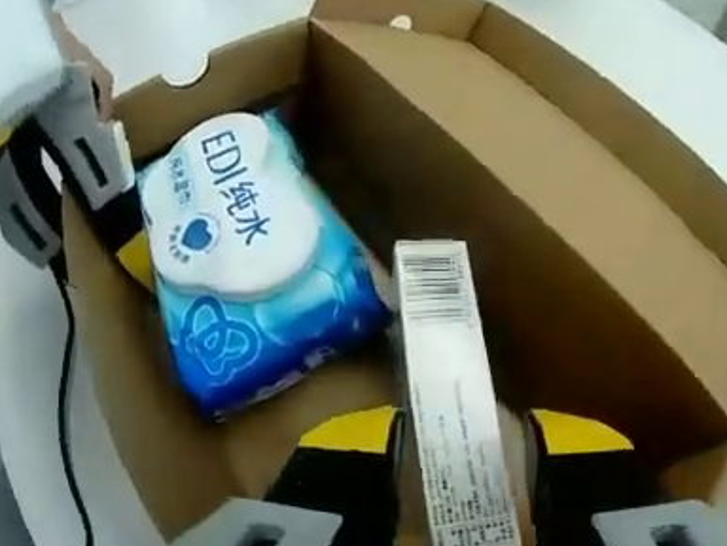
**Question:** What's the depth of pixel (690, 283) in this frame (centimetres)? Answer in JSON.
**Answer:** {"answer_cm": 13.4}

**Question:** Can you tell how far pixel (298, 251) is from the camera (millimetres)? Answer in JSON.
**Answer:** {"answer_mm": 151}

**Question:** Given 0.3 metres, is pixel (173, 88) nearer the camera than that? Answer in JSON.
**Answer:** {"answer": true}

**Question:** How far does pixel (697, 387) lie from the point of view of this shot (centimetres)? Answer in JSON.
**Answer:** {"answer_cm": 9.2}

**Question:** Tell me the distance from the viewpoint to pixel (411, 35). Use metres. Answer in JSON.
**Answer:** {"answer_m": 0.228}

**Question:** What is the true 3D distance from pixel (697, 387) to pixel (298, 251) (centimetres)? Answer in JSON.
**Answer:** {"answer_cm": 15.1}

